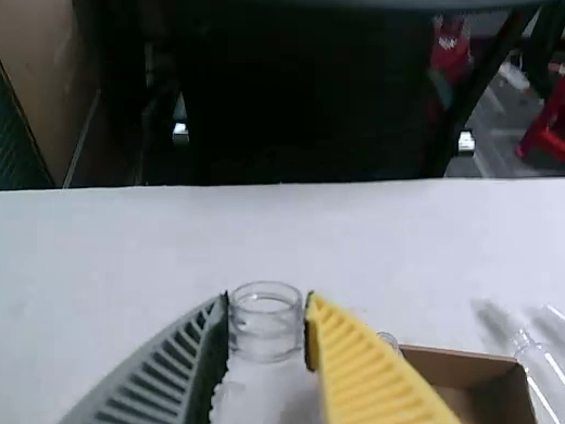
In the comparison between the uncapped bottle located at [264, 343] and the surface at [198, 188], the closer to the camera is the uncapped bottle located at [264, 343].
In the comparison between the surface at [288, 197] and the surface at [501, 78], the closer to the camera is the surface at [288, 197].
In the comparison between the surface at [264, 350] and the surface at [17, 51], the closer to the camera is the surface at [264, 350].
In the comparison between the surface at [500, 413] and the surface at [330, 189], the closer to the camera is the surface at [500, 413].
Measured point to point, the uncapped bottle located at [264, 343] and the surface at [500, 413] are 34 cm apart.
